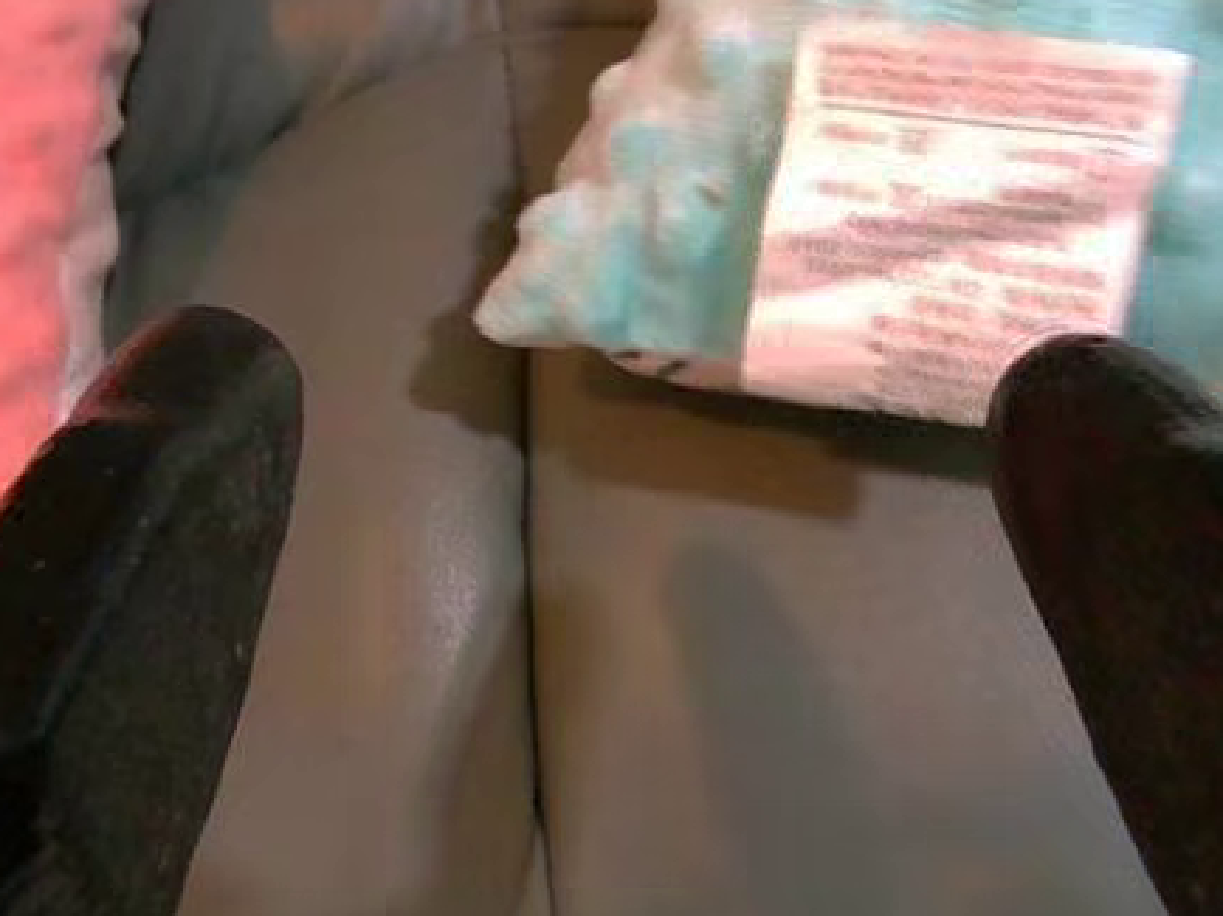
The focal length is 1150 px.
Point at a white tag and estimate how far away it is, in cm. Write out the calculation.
Location: (956, 209)
Endpoints: (931, 419), (993, 36)
Span in pixels = √((993 - 931)² + (419 - 36)²) = 388 px
Real span ≈ 5.9 cm
Distance from the camera = focal length · real span / span in pixels = 1150 · 5.9 / 388 = 17.5 cm
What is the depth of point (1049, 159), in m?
0.16
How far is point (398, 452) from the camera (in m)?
0.23
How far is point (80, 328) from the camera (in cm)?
22.4
